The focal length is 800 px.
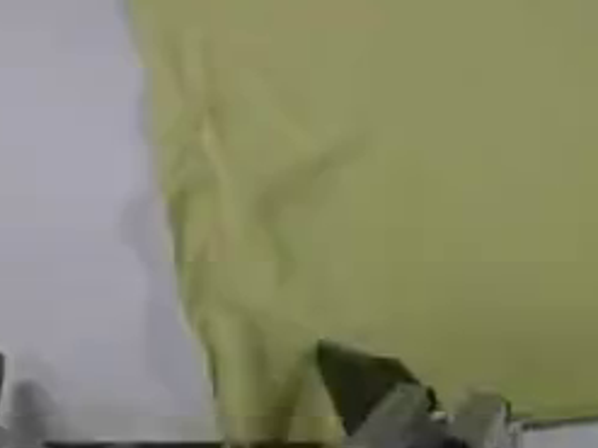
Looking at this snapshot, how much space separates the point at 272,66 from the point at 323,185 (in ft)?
0.323

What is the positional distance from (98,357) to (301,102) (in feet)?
0.537

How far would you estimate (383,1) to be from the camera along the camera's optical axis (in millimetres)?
446

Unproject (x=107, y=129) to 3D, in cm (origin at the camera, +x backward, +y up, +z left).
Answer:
(-34.1, 4.1, 8.3)

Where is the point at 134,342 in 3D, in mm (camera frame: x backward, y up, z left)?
(-242, -36, 50)

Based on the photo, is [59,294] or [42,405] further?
[59,294]

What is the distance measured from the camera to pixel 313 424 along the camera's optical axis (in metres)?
0.216

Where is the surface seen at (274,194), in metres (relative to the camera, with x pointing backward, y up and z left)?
(-0.300, 0.011, 0.010)

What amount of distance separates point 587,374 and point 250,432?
3.72 inches

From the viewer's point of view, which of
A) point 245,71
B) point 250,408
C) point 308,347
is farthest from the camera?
point 245,71

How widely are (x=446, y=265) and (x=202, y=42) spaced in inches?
7.53

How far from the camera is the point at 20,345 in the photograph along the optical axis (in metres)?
0.238

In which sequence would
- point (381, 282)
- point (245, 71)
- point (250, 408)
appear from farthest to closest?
point (245, 71) > point (381, 282) > point (250, 408)

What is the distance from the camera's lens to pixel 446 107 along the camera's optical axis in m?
0.356

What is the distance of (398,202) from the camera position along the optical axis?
0.302 m

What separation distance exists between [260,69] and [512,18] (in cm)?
13.5

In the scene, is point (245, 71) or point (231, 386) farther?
point (245, 71)

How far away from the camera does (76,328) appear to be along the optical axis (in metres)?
0.245

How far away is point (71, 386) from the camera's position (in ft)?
0.745

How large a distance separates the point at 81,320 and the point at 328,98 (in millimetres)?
164

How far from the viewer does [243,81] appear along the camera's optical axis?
0.372 metres

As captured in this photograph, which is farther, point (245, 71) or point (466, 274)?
point (245, 71)

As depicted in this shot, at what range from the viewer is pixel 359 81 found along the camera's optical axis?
37.4cm
